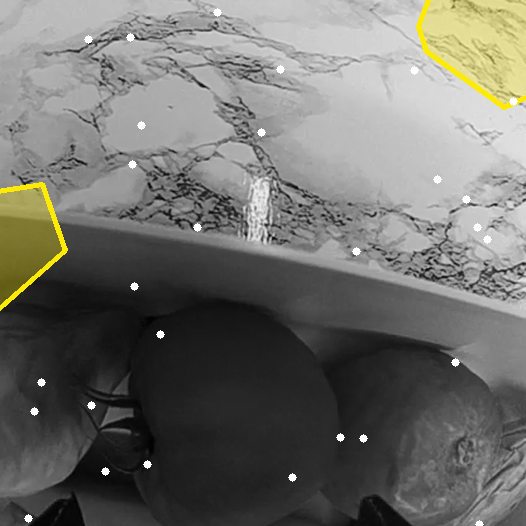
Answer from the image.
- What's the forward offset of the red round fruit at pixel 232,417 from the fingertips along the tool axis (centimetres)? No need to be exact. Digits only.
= 2
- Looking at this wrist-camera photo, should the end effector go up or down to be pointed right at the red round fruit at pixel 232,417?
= up
